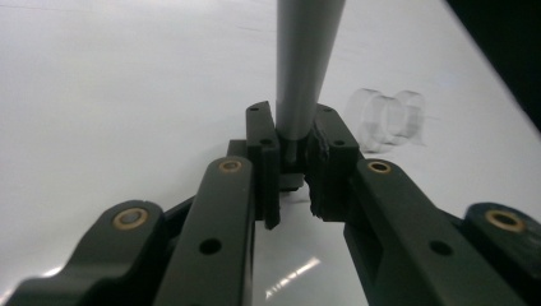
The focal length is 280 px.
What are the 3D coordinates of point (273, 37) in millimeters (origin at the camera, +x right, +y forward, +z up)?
(2, 152, 64)

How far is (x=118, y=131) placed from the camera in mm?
104

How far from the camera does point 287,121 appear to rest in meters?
0.090

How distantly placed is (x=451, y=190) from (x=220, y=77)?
146 mm

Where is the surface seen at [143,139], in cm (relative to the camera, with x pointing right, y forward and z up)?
(-4.9, 10.7, 0.5)

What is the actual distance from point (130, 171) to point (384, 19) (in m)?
0.198

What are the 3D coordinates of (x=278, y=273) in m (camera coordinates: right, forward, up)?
(0.003, 0.107, -0.047)

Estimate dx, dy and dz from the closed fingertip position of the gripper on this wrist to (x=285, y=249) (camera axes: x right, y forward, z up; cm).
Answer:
(0.1, 0.3, -4.3)

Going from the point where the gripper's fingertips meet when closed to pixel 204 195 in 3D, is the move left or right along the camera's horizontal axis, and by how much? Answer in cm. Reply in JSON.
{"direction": "left", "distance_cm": 2.1}

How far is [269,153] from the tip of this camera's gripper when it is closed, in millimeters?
26

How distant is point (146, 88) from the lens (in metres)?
0.114

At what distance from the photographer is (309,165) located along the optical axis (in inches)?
3.92

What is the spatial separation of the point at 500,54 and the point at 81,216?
345 millimetres

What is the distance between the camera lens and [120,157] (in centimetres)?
10.1

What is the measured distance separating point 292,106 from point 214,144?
46mm

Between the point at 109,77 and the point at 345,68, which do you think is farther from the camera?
the point at 345,68

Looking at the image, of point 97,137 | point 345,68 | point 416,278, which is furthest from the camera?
point 345,68

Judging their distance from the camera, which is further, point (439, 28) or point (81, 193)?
point (439, 28)

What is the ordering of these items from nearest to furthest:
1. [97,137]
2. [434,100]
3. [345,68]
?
[97,137] < [345,68] < [434,100]

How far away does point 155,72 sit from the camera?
0.118 meters

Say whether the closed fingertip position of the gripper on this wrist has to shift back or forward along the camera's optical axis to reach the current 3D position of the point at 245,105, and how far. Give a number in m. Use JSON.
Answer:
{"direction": "forward", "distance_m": 0.022}

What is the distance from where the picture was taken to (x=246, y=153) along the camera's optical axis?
85 millimetres

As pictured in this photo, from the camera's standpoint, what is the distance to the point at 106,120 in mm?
104

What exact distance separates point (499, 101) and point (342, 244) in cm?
20.3

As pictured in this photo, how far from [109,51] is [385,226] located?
4.79 inches

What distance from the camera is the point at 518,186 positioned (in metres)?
0.189

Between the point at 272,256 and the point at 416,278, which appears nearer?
the point at 416,278
